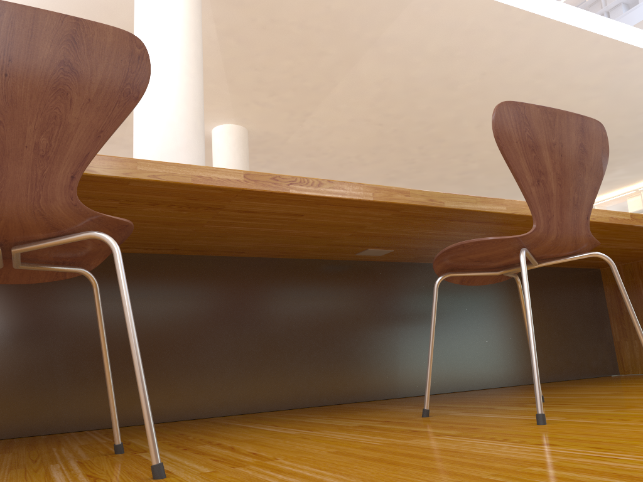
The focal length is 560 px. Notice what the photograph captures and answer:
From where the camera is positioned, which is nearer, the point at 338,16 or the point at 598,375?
the point at 598,375

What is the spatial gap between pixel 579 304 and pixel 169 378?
2.08m

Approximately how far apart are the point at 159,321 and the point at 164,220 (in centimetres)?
48

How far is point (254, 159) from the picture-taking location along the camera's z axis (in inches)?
296

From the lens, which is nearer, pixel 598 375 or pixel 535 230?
pixel 535 230

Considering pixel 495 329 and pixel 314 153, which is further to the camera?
pixel 314 153

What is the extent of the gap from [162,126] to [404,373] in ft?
6.60

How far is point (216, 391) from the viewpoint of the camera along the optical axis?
1.90 meters

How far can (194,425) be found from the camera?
1.60m

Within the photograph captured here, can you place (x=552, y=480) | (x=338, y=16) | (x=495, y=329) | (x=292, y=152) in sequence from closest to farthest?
(x=552, y=480) → (x=495, y=329) → (x=338, y=16) → (x=292, y=152)

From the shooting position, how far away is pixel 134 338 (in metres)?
0.81

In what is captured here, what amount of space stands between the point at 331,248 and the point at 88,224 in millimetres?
1235

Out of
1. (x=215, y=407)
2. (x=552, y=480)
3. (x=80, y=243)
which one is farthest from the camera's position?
(x=215, y=407)

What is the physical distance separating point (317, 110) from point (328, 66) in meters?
0.88

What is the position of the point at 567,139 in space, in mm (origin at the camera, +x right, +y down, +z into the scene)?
(575, -237, 1302)

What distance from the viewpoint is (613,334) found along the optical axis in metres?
2.91

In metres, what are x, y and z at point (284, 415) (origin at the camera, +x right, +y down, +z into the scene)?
(-0.12, 0.55, 1.77)

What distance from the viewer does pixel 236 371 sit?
1946 mm

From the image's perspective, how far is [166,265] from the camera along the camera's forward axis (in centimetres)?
192

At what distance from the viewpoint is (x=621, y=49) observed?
5.41 metres

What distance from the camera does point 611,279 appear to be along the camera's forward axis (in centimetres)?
293

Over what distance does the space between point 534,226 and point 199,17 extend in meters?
3.05

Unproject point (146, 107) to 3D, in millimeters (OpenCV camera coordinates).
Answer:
(-1038, -792, 3305)
